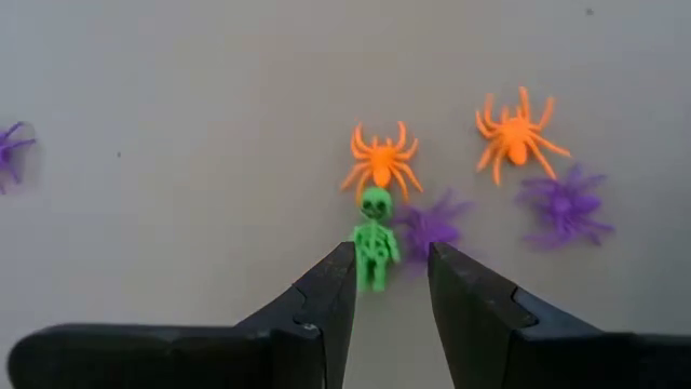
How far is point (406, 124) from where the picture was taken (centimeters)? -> 12.8 centimeters
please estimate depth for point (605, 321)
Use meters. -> 0.115 meters
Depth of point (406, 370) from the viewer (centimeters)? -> 12.2 centimeters
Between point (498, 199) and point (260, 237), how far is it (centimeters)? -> 8.7 centimeters
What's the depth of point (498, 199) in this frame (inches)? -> 4.8 inches
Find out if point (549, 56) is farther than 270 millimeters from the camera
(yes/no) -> No
